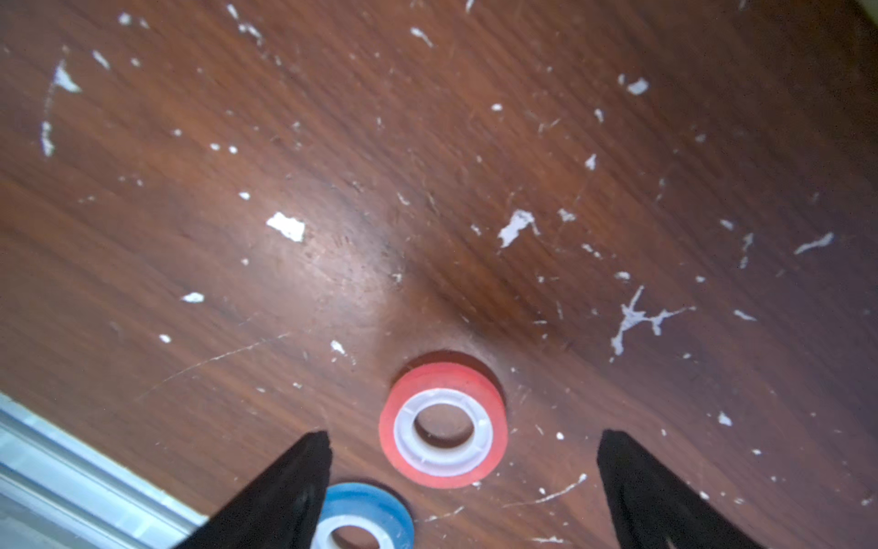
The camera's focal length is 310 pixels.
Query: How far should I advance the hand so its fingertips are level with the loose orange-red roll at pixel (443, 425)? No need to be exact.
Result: 3cm
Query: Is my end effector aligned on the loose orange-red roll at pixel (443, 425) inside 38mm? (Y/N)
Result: Y
